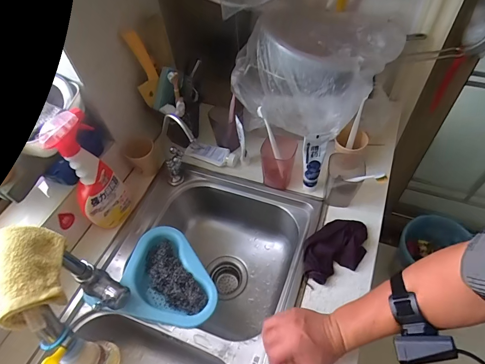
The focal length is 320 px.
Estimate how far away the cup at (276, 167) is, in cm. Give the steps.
Edge pixels: (281, 135), (270, 187)
Real span ~ 12.7 cm
Span in the image = sqrt((281 - 270)**2 + (187 - 135)**2) = 53 px
Depth = focal length * real span / span in the image = 320 * 12.7 / 53 = 76.7 cm
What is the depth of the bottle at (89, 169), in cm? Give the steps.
Edge pixels: (54, 114), (121, 224)
Real span ~ 25.6 cm
Span in the image = sqrt((121 - 54)**2 + (224 - 114)**2) = 129 px
Depth = focal length * real span / span in the image = 320 * 25.6 / 129 = 63.5 cm
